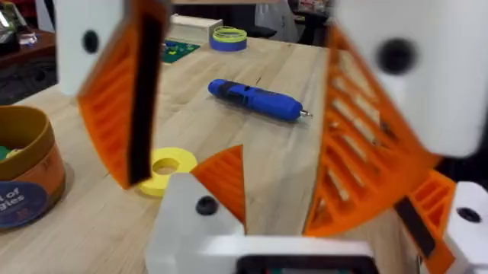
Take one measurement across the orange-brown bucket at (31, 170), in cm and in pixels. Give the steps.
Real size ≈ 14.4 cm
Opposite edges: (32, 108), (32, 220)
Apparent size = 220 - 108 = 112 px
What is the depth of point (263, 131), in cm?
50.9
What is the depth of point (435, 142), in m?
0.097
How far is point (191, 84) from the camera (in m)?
0.658
